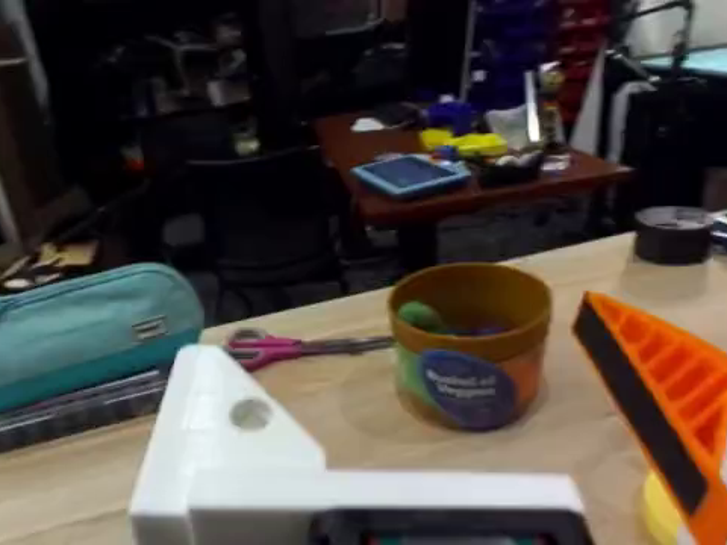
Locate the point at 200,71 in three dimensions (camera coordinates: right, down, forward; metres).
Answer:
(-1.173, -1.444, 3.908)

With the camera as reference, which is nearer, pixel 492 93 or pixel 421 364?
pixel 421 364

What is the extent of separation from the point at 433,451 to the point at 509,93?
4233 millimetres

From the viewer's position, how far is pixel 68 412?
541 mm

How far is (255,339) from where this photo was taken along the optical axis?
621 millimetres

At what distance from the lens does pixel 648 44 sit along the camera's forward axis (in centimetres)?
253.9

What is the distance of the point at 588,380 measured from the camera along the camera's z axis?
52.5 centimetres

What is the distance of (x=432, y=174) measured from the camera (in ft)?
4.94

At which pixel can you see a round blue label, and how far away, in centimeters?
(467,389), 44.5 centimeters

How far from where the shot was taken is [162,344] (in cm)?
57.9

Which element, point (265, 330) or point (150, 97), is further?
point (150, 97)

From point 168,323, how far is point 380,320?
24.5 centimetres

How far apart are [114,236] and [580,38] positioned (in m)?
3.52

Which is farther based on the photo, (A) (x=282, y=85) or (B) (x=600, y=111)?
(A) (x=282, y=85)

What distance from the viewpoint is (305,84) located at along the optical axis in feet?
12.20

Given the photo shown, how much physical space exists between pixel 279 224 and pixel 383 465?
5.096ft

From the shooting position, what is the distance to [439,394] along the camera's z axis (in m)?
0.46

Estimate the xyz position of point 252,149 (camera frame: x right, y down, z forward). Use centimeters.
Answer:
(-71.9, -79.5, 351.6)
